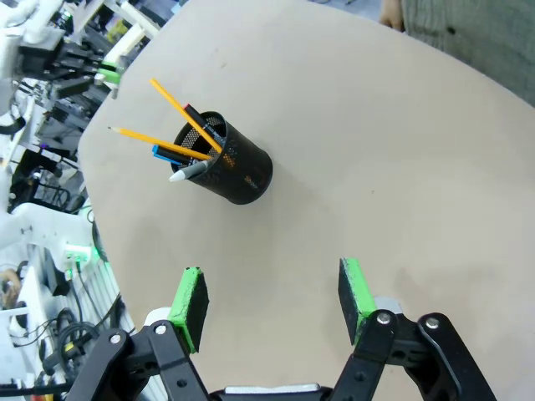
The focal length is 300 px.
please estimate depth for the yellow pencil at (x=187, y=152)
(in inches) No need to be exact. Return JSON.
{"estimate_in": 13}
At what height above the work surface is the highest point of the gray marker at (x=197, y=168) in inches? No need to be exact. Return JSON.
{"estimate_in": 5}
